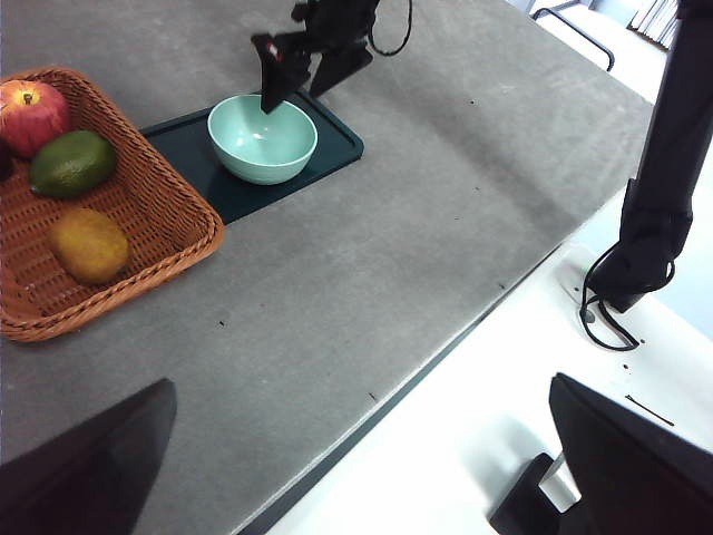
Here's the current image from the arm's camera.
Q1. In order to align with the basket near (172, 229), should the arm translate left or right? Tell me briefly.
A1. Hmm, left.

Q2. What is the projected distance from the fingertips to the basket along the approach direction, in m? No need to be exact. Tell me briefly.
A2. Approximately 0.37 m.

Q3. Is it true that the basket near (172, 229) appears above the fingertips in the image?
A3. Yes.

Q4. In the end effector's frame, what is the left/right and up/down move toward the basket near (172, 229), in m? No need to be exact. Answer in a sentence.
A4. It's 0.19 m left and 0.07 m down.

